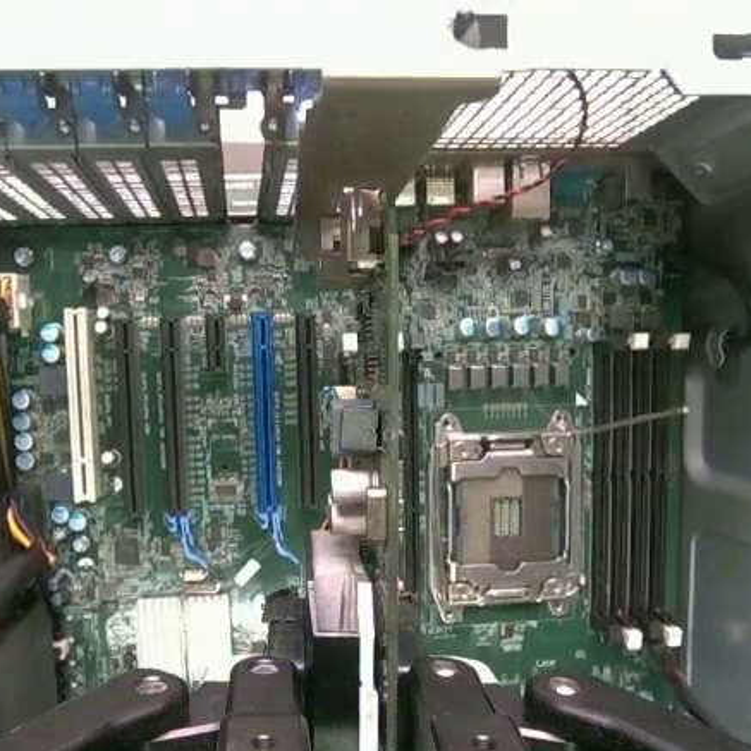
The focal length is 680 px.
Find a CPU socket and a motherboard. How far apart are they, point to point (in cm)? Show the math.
CPU socket: at (502, 488), depth ~ 32.7 cm
Motherboard: at (189, 365), depth ~ 31.3 cm
Offset in the image plane ~ 16.0 cm
Depth offset = 32.7 - 31.3 = 1.4 cm
Distance = sqrt(offset in the image plane**2 + depth offset**2) = sqrt(16.0**2 + 1.4**2) = 16.1 cm
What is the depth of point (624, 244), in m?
0.326
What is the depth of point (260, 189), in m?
0.256
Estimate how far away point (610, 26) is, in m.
0.167
